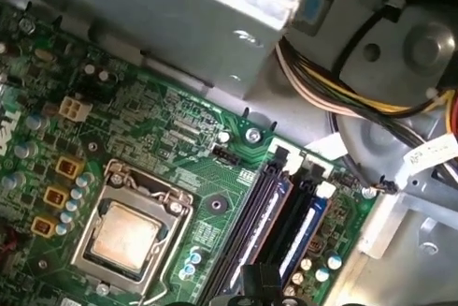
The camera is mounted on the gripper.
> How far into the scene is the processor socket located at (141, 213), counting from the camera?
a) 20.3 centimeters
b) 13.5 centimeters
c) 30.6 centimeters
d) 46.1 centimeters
a
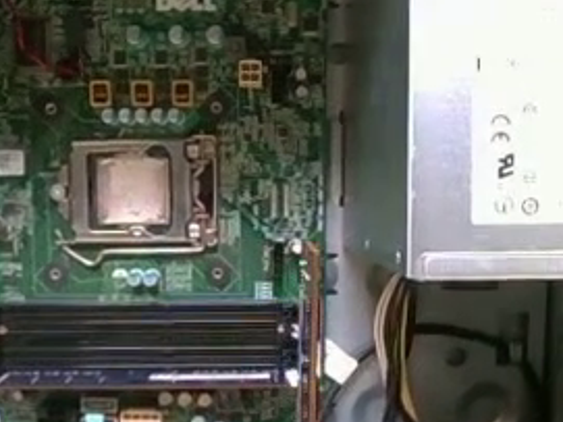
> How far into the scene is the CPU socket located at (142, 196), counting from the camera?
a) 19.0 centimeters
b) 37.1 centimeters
b
